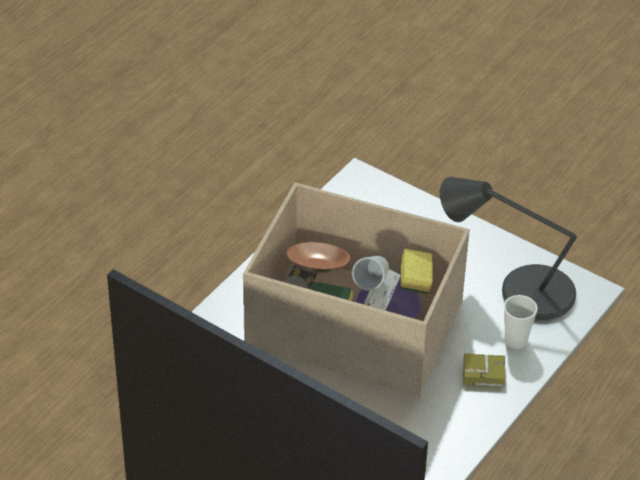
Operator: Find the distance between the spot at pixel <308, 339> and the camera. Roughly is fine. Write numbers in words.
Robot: Three hundred ninety-one centimetres.
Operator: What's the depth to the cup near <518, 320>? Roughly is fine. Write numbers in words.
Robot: Three hundred ninety-three centimetres.
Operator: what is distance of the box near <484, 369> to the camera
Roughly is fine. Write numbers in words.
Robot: Three hundred ninety-three centimetres.
